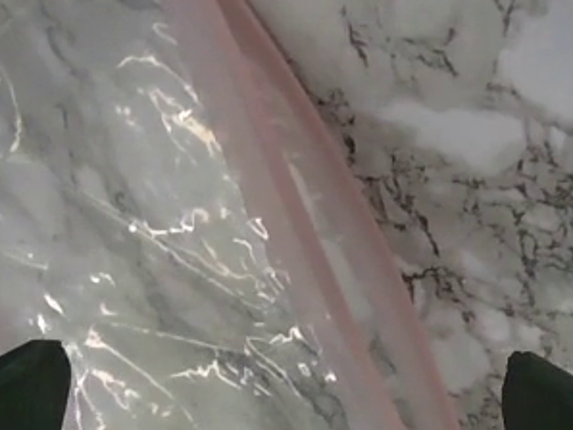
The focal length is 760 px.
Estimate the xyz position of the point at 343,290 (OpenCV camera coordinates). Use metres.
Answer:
(0.018, 0.024, 0.238)

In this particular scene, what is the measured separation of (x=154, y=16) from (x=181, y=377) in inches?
4.85

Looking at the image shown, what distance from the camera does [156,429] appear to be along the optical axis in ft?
0.913

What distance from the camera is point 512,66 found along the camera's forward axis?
8.02 inches

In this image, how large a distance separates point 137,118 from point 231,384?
9.7 cm

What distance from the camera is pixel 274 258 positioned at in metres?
0.242

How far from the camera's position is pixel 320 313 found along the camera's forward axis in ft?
0.796

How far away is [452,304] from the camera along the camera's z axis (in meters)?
0.230

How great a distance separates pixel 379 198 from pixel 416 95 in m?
0.033

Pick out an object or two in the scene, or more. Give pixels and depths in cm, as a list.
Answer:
- bag (133, 246): 25.5 cm

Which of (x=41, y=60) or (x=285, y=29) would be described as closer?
(x=285, y=29)

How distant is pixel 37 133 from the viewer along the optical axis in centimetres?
25.2

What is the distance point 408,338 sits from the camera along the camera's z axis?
0.238 metres

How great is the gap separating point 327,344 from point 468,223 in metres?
0.062

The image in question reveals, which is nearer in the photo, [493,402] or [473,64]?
[473,64]

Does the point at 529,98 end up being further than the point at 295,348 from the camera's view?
No

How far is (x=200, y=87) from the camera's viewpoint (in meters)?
0.231

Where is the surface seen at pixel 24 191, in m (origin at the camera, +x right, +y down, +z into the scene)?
(-0.089, -0.008, 0.260)
